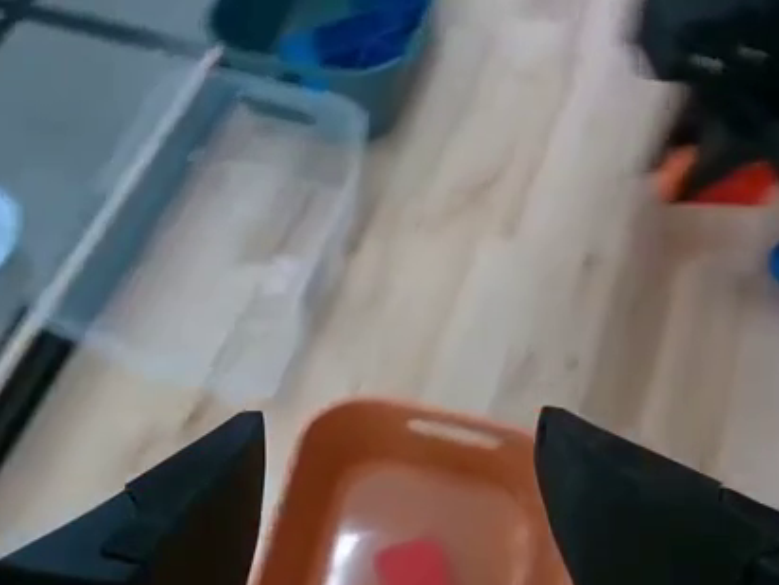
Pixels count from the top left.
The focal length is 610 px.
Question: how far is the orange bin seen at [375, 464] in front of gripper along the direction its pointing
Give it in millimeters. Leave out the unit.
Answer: 215

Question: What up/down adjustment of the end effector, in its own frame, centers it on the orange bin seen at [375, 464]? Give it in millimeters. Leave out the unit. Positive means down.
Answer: 138

